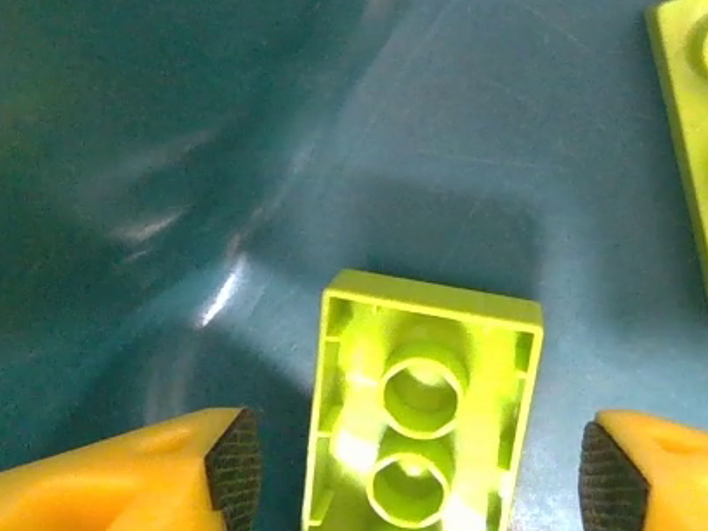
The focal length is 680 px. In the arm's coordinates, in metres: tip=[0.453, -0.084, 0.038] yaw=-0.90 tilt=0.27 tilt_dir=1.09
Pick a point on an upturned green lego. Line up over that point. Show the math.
Upturned green lego: at (419, 431)
Spot straight below the gripper: (424, 414)
Error right in the picture ≈ 0.000 m
Error up in the picture ≈ -0.002 m
Picture right, in the arm's axes = (cos(yaw), sin(yaw)) = (cos(-0.90), sin(-0.90)) = (0.622, -0.783)
Picture up, in the arm's axes = (-sin(yaw), cos(yaw)) = (0.783, 0.622)
Move = error right * picture right + error up * picture up = 0.000 * (0.622, -0.783) + (-0.002) * (0.783, 0.622) = (-0.002, -0.001) m
New position = tip + move = (0.453, -0.084) + (-0.002, -0.001) = (0.451, -0.085) m
Length of the move = sqrt((-0.002)^2 + (-0.001)^2) = 0.002 m
Lined up before the move (within 0.02 m)? 0.002 < 0.02, so yes
